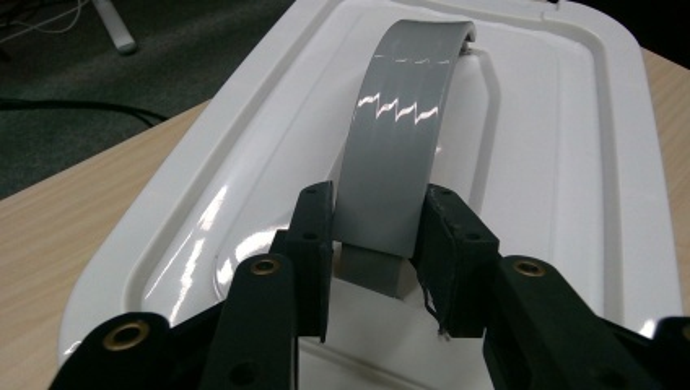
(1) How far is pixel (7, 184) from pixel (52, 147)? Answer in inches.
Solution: roughly 6.3 in
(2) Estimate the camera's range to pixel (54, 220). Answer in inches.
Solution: It's about 10.5 in away.
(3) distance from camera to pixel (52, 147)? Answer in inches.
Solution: 44.0 in from the camera.
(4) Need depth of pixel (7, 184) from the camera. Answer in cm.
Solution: Close to 104.0 cm.
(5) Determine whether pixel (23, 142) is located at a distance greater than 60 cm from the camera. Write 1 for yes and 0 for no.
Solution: 1
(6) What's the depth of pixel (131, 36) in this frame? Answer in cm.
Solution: Its depth is about 137.2 cm.
